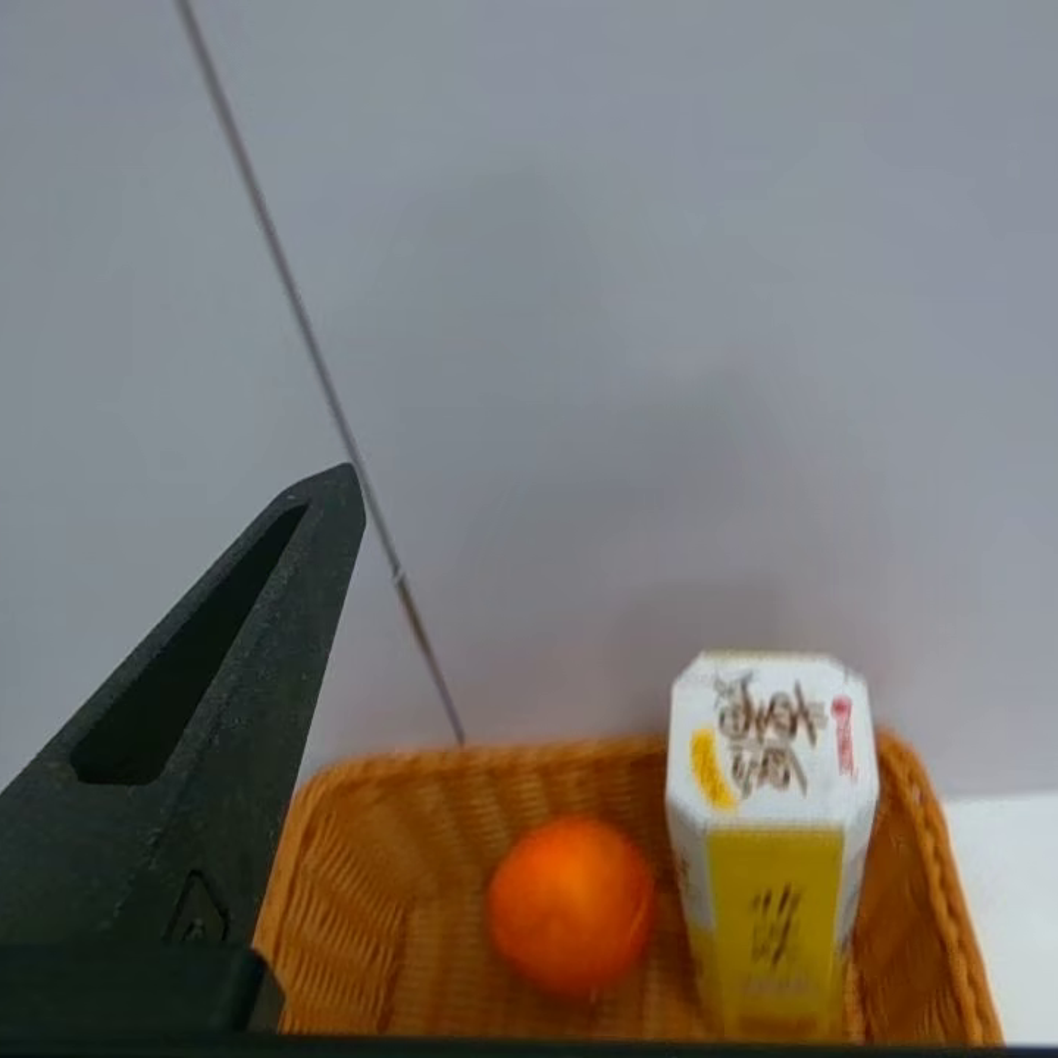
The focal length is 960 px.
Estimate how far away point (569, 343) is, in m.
0.325
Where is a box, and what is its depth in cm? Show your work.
Position in the image: (770, 783)
Endpoints: (672, 845), (866, 845)
Apparent span = 866 - 672 = 194 px
True span ≈ 5.9 cm
Distance = focal length * true span / apparent span = 960 * 5.9 / 194 = 29.2 cm
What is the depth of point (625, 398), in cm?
34.1
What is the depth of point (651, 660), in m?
0.433
